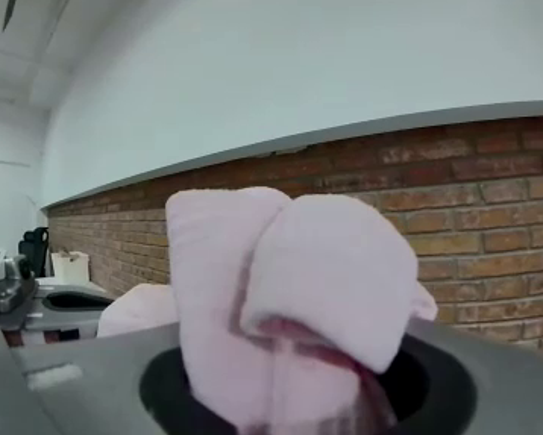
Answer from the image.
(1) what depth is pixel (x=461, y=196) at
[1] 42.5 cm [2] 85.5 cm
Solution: [1]
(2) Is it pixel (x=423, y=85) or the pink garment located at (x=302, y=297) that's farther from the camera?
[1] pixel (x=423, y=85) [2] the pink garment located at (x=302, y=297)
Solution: [1]
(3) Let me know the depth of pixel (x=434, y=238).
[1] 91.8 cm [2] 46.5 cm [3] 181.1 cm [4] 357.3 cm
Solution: [2]
